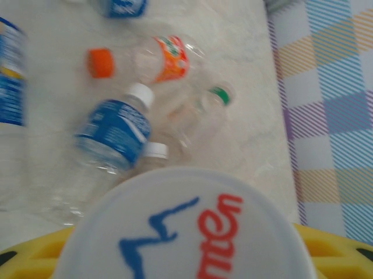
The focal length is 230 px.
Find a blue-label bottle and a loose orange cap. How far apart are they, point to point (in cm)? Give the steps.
Blue-label bottle: at (113, 136), depth: about 20.1 cm
Loose orange cap: at (99, 62), depth: about 22.7 cm
Difference in the image plane: about 7.8 cm
Depth difference = 22.7 - 20.1 = 2.6 cm
Straight-line distance = sqrt(difference in the image plane^2 + depth difference^2) = sqrt(7.8^2 + 2.6^2) = 8.2 cm
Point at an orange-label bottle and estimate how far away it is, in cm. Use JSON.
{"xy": [167, 57], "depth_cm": 26.3}
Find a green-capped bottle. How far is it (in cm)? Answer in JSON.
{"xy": [204, 113], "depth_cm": 36.7}
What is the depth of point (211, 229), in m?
0.06
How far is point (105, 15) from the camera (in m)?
0.27
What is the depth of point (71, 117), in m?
0.24
